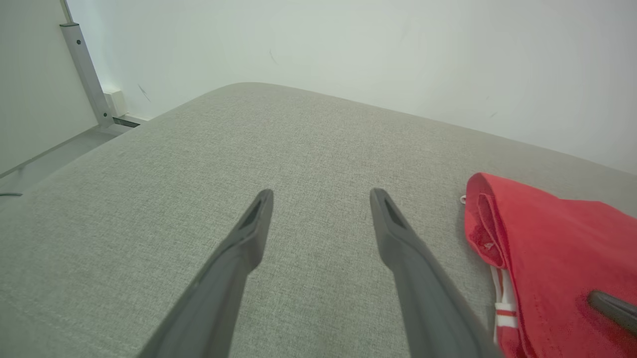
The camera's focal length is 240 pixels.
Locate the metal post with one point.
(x=87, y=74)
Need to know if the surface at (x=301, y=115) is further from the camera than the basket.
not in the image
